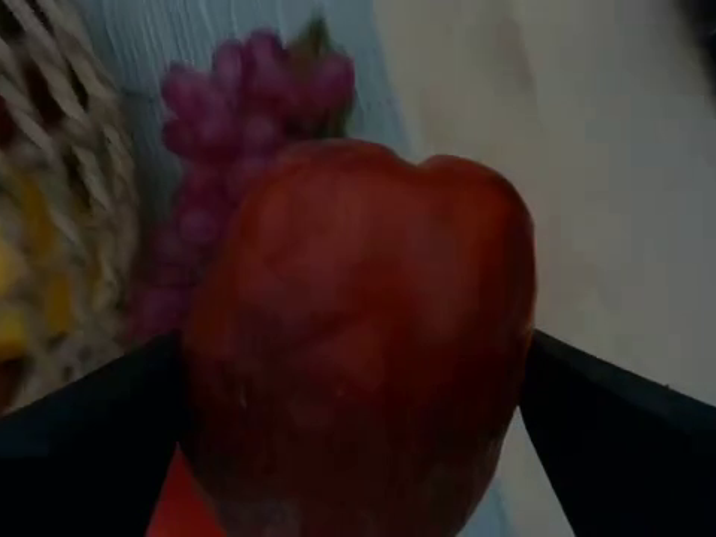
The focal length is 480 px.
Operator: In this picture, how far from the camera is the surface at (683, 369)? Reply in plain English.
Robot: Maybe 22.3 cm.
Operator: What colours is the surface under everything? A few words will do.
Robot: Pale blue and beige
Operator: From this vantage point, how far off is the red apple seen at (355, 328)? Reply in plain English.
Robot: It's about 7.8 cm away.
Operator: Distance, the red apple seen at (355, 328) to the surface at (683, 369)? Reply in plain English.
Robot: Roughly 20.6 cm.
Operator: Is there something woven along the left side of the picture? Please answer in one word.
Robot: Yes
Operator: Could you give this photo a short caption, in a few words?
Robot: Red fruit held near purple grapes
